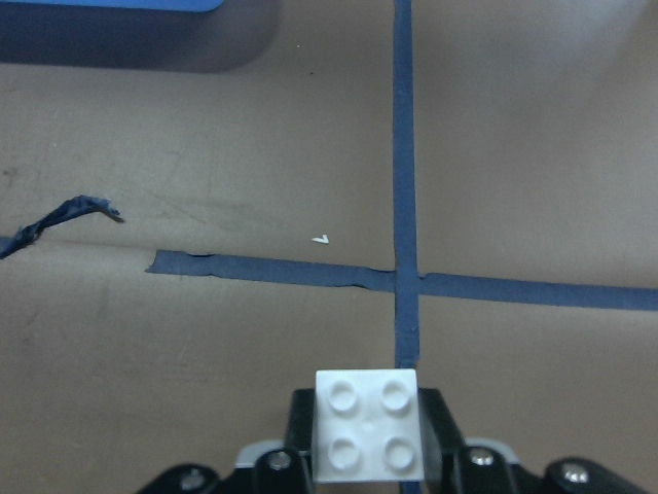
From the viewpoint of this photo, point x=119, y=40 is 23.7 centimeters away.
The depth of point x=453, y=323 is 19.5 centimeters.
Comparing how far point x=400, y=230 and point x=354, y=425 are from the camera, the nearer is point x=354, y=425.
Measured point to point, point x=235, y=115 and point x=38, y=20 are 11.4 centimeters apart.
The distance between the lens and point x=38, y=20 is 23.7 centimeters.
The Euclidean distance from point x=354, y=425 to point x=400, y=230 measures 9.6 centimeters.
